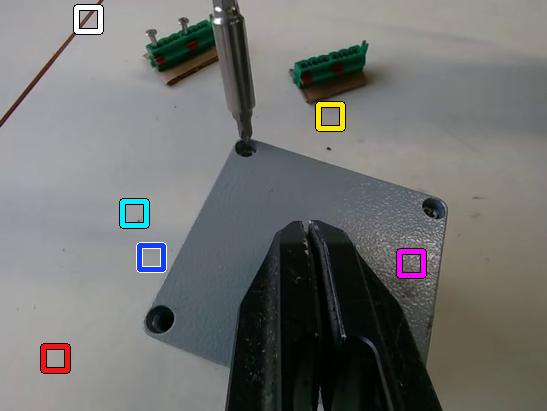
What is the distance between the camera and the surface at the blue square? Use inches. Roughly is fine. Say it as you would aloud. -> six inches
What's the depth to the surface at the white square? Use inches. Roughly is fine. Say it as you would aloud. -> nine inches
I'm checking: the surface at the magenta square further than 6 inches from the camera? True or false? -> false
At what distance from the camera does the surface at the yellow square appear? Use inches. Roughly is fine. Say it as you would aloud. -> eight inches
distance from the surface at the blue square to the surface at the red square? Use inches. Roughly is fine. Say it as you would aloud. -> two inches
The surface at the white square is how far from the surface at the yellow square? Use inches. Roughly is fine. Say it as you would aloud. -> seven inches
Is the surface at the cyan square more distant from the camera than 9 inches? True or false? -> false
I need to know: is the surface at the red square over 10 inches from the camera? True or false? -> false
